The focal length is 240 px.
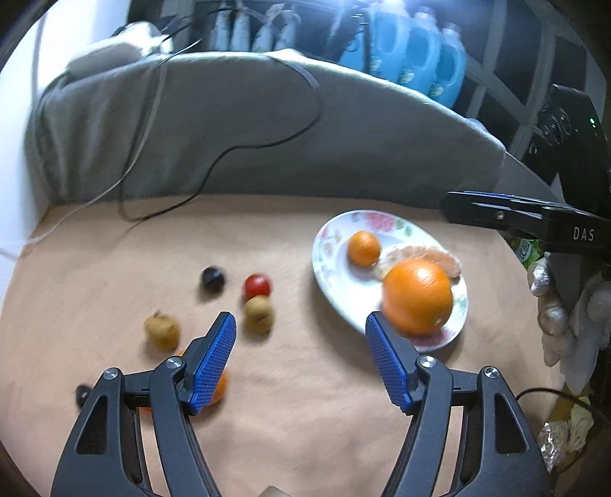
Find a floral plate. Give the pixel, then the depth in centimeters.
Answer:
(328, 264), 21.8 centimeters

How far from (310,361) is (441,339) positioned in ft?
0.38

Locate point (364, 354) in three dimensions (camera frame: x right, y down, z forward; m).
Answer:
(0.053, 0.084, 0.181)

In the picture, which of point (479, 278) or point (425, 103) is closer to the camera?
point (425, 103)

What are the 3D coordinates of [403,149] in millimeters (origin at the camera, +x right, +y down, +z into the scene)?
(150, -154, 298)

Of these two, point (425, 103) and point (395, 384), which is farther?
point (425, 103)

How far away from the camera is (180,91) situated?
189mm

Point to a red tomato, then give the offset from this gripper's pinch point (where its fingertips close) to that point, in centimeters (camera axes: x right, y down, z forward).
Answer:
(258, 286), offset (-3.5, -0.8, 6.1)

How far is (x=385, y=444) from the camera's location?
123mm

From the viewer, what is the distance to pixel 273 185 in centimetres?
31.1

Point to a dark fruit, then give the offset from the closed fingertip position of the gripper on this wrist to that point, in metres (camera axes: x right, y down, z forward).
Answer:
(213, 279), offset (-0.075, -0.013, 0.060)

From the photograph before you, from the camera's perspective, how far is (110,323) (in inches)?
5.83

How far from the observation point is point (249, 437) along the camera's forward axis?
11.9 cm

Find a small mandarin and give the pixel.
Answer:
[218, 386]

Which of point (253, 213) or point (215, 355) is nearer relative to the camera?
point (215, 355)

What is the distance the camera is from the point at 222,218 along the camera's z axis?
0.27m

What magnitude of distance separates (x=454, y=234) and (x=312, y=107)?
0.30 metres

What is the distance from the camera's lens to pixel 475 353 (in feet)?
0.61

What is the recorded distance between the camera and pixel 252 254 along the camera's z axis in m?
0.24

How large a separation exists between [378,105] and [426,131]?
0.305ft

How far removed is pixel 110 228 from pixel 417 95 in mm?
442
